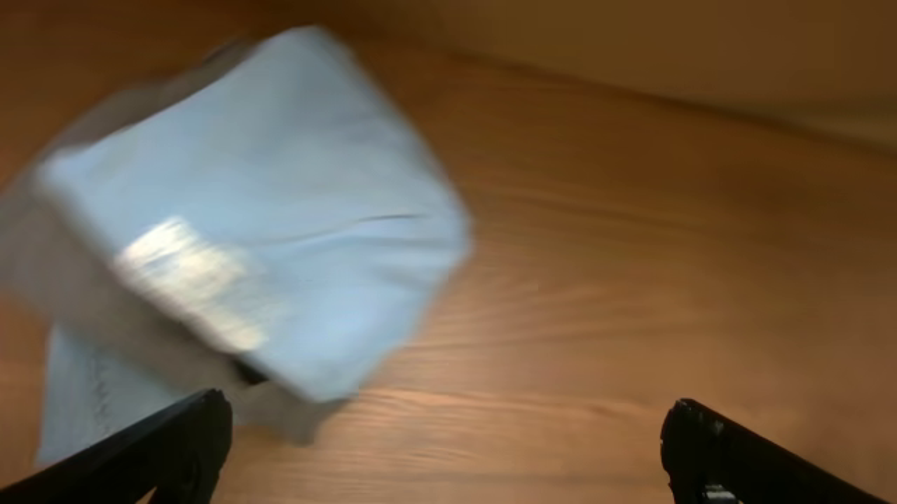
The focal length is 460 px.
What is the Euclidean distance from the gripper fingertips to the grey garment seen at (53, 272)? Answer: 33.6 centimeters
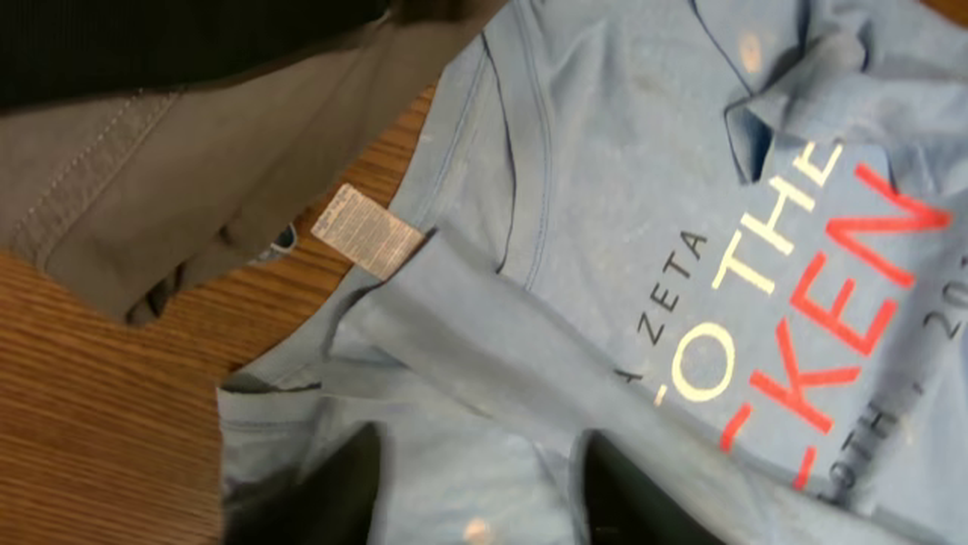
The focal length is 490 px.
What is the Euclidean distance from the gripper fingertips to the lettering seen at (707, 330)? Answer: 18.6 centimeters
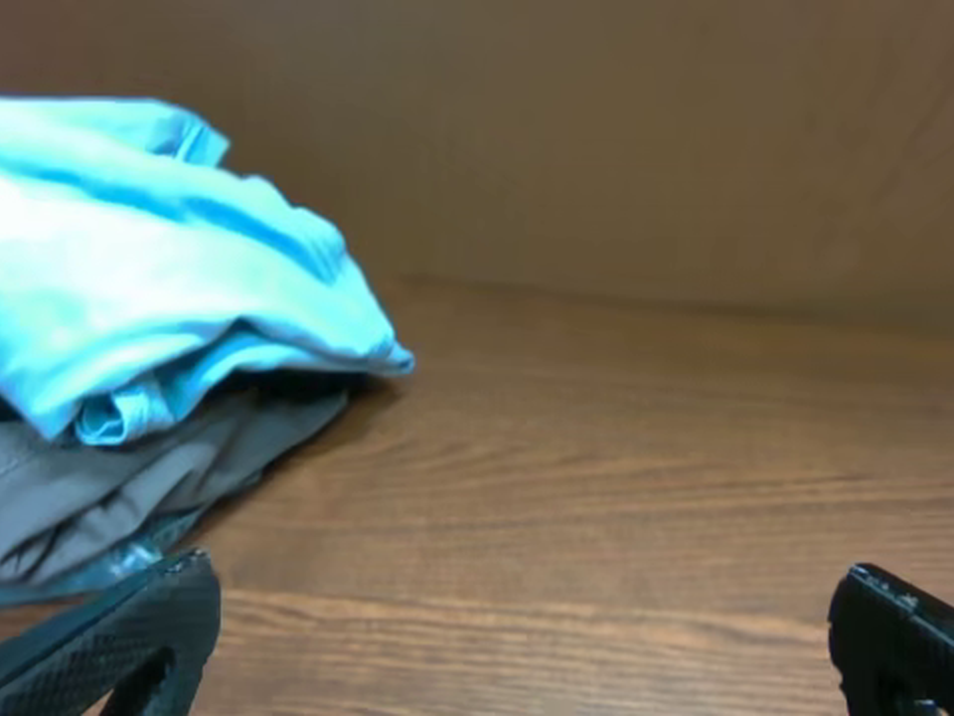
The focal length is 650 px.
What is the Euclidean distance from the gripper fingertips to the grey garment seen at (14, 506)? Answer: 23.0 centimeters
